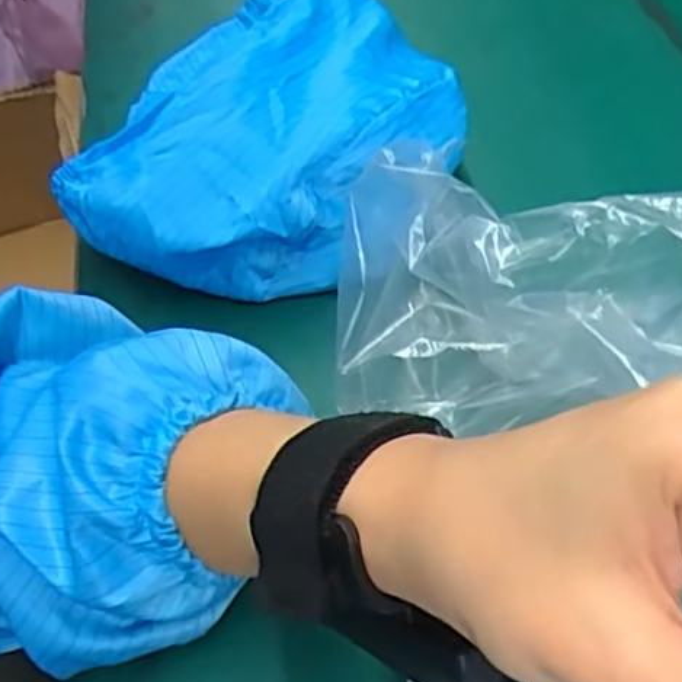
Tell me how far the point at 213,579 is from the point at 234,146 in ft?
0.65

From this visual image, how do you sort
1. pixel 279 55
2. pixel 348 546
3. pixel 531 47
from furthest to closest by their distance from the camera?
pixel 531 47 → pixel 279 55 → pixel 348 546

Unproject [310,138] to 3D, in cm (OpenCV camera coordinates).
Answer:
(-1.3, -8.8, 36.2)

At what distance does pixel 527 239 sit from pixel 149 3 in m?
0.39

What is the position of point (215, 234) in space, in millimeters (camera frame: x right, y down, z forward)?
(-53, -45, 355)

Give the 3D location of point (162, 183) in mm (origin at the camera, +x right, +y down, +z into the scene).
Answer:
(-79, -69, 368)

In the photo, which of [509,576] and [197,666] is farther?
[197,666]

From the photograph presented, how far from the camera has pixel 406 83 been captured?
372 mm

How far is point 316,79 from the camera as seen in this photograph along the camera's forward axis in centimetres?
40.5

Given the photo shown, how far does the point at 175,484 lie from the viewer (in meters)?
0.24

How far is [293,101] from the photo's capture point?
1.290 feet

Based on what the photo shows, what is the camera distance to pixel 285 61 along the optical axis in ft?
1.34

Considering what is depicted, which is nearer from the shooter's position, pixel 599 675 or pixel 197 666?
pixel 599 675

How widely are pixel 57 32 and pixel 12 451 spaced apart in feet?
2.58

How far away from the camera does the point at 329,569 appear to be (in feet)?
0.66

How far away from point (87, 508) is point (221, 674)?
95mm

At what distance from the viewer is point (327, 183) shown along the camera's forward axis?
1.181ft

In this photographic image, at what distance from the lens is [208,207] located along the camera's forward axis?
1.195ft

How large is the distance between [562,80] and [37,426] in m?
0.64

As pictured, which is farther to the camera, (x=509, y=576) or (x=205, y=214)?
(x=205, y=214)

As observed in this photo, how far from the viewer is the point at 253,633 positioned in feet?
0.97

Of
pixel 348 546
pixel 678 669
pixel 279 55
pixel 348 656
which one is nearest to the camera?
pixel 678 669
